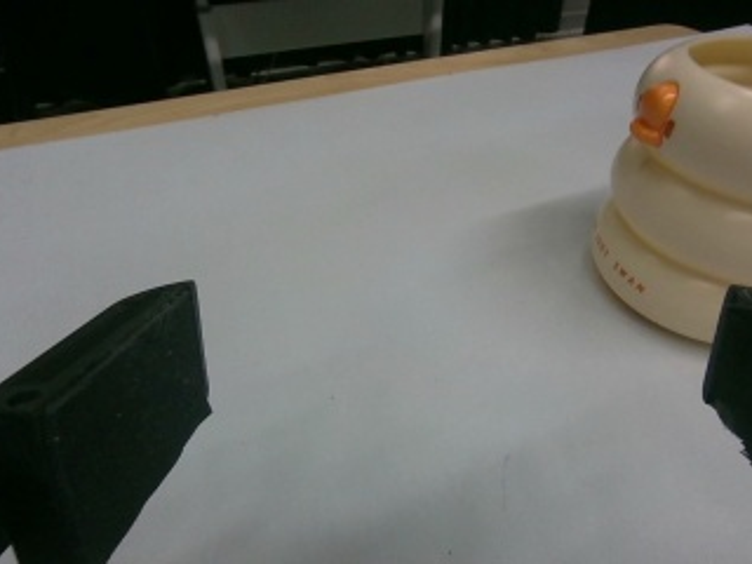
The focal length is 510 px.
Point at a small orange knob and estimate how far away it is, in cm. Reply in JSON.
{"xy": [654, 123], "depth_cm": 18.0}
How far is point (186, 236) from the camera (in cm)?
26.5
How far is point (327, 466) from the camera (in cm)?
17.0
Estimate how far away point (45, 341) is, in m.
0.209
